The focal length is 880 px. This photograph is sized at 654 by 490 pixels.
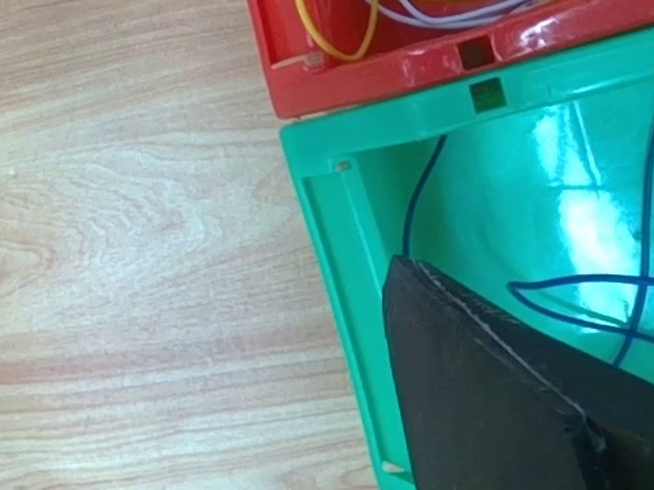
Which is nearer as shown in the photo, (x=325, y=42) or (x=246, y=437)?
(x=325, y=42)

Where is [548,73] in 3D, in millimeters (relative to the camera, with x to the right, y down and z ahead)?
(47, -38, 198)

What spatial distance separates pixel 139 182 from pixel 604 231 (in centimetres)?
14.7

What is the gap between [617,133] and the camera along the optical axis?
0.27 m

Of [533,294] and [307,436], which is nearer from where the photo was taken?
[533,294]

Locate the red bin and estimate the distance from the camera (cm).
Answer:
(378, 67), 21.1 cm

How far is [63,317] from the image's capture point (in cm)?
30.9

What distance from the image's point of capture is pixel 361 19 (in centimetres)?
26.1

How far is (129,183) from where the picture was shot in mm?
297

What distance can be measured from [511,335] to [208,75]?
0.653 feet

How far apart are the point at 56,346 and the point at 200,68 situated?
11.3cm

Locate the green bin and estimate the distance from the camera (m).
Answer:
[337, 190], 0.245 m

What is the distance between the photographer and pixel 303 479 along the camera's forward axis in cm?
30.9

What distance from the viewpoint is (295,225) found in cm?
29.4

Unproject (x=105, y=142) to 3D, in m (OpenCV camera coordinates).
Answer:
(-0.077, -0.035, 0.295)

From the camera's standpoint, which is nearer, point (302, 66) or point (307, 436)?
point (302, 66)

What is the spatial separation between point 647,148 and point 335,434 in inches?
5.22

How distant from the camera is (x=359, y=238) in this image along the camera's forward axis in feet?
0.81

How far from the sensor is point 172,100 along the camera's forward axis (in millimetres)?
290
